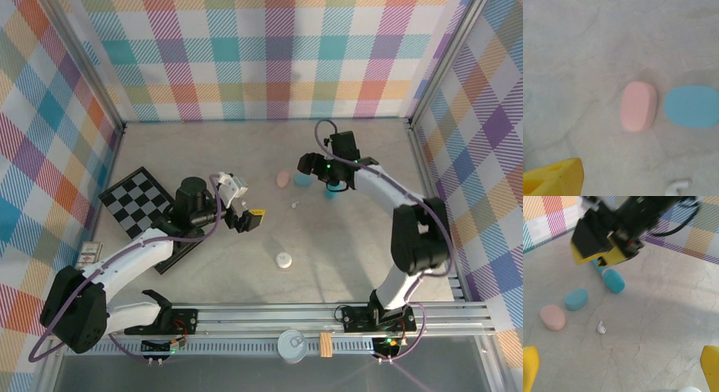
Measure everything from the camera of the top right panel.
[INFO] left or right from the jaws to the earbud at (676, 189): right
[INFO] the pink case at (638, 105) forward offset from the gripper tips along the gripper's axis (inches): 4.7
